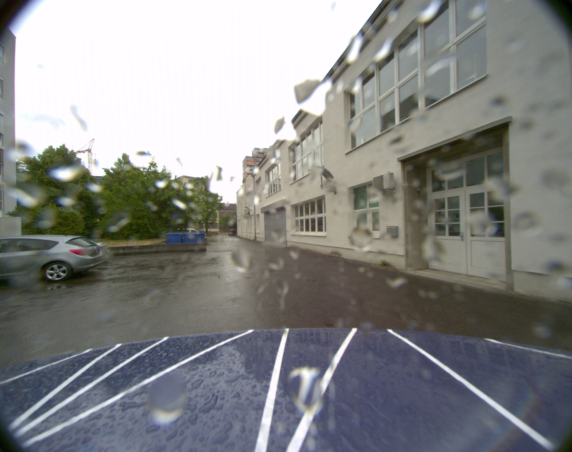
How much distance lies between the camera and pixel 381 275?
21.2ft

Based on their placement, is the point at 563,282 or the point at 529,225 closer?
the point at 563,282

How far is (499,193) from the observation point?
4.71 meters

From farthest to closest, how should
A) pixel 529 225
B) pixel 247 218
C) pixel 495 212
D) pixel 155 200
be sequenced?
pixel 247 218 → pixel 155 200 → pixel 495 212 → pixel 529 225

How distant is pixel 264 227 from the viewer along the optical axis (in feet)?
71.3

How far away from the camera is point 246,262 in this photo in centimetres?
965

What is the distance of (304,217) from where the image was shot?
13.4m

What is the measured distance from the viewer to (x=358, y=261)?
8.17 m

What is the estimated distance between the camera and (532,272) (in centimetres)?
377

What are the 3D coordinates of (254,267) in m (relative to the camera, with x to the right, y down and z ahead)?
(-1.39, 1.68, 8.51)

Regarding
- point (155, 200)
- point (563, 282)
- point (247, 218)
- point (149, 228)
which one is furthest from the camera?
point (247, 218)

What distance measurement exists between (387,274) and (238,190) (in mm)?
34972

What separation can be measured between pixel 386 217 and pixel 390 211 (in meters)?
0.28

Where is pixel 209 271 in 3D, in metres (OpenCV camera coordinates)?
(-3.13, 1.74, 8.13)

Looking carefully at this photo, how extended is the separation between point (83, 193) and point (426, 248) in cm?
3946

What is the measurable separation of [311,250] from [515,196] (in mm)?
8865

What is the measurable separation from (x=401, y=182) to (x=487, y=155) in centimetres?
190

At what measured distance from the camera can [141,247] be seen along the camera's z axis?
1176 cm

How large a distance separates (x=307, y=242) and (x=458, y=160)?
829cm

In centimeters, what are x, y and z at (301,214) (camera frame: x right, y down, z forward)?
(103, -102, 1475)

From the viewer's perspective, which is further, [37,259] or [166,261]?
[166,261]

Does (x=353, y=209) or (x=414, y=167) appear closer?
(x=414, y=167)

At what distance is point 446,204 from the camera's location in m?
7.06
